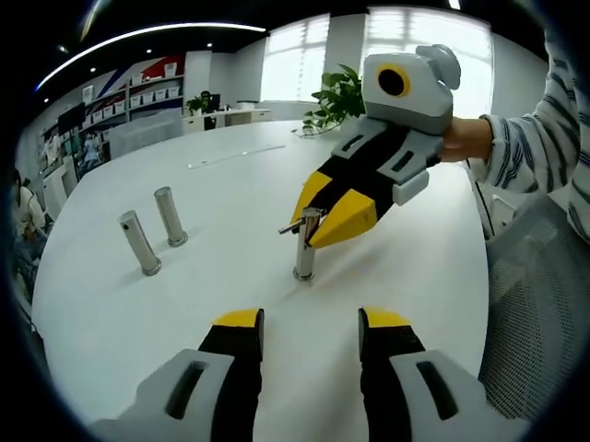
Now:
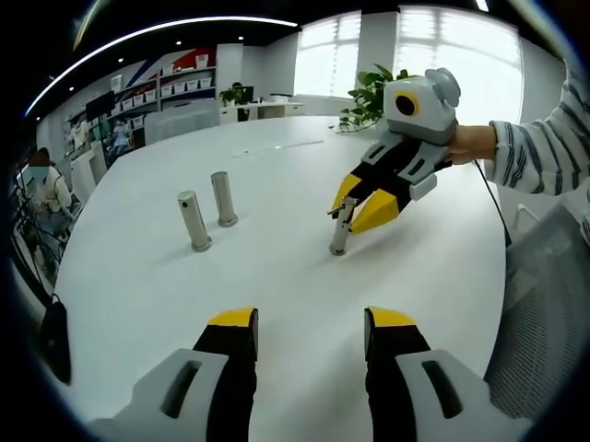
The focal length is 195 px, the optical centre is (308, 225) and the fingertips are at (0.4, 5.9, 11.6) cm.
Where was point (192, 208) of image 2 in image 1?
[135, 230]
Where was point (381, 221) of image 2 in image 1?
[353, 233]
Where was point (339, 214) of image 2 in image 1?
[300, 230]
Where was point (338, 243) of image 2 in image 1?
[304, 266]
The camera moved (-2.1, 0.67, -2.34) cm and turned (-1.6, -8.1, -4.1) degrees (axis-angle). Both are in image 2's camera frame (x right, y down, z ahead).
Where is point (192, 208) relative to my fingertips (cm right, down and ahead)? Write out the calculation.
Same point in image 1: (135, 230)
Lens distortion: too large to triangulate
Estimated depth: about 16.4 cm
Right of the camera: about -11.1 cm
Down from the camera: about -1.7 cm
Offset = (right, down, depth) - fingertips = (-11.1, -1.7, 16.4) - (0.4, 5.9, 11.6) = (-11.5, -7.6, 4.8) cm
Would closing now pinch that exact spot? no
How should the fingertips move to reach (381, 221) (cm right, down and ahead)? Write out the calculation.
Same point in image 1: (353, 233)
Lens distortion: too large to triangulate
Estimated depth: about 17.0 cm
Right of the camera: about 6.7 cm
Down from the camera: about -0.4 cm
Offset = (right, down, depth) - fingertips = (6.7, -0.4, 17.0) - (0.4, 5.9, 11.6) = (6.3, -6.3, 5.4) cm
Would closing now pinch that exact spot? no
